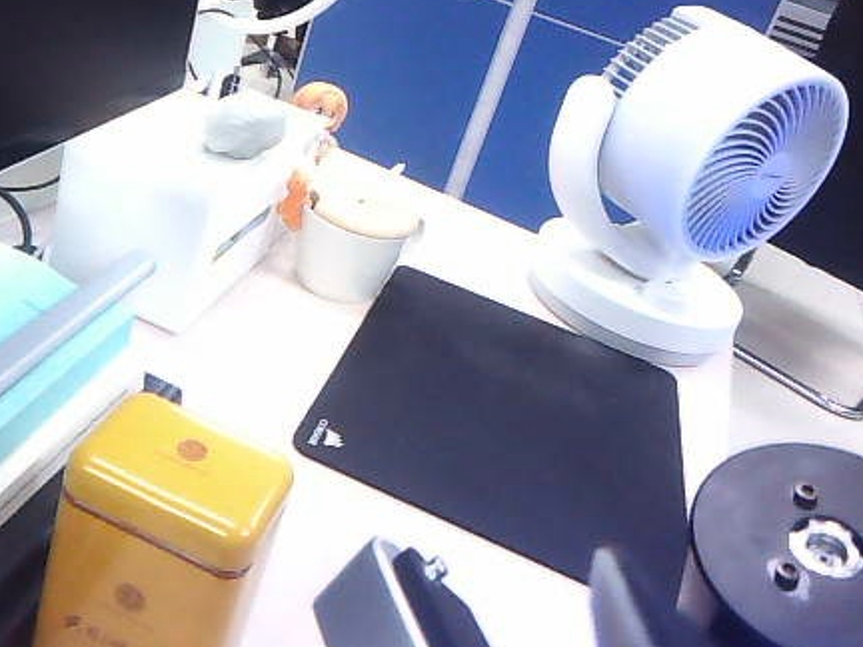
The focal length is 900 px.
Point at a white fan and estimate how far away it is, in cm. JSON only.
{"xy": [706, 132], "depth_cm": 74.3}
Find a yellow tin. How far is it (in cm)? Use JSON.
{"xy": [168, 508], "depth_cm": 35.3}
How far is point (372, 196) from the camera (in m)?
0.805
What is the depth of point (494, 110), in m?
2.677
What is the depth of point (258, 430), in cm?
60.8
